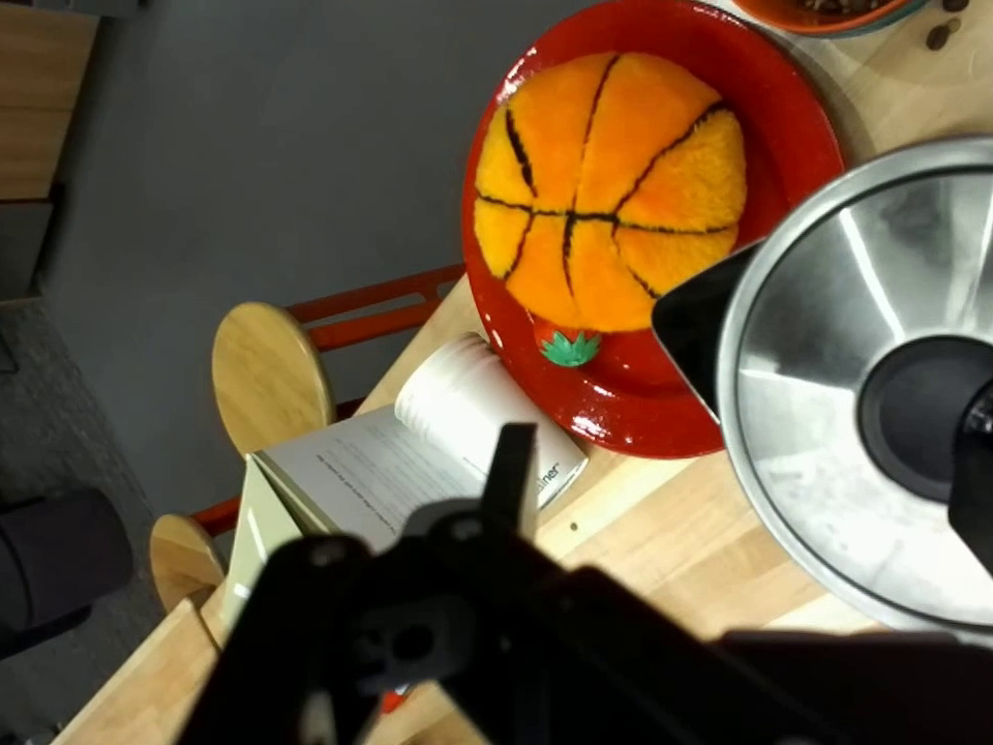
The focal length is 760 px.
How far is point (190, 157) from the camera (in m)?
2.615
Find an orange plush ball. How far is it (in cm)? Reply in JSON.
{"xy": [610, 174], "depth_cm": 34.7}
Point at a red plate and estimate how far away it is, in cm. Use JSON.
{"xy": [620, 399], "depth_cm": 47.8}
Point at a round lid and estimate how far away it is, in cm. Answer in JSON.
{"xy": [955, 272], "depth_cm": 16.7}
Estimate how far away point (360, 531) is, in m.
0.450
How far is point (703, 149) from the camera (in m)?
0.347
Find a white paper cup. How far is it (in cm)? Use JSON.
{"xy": [463, 396], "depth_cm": 48.4}
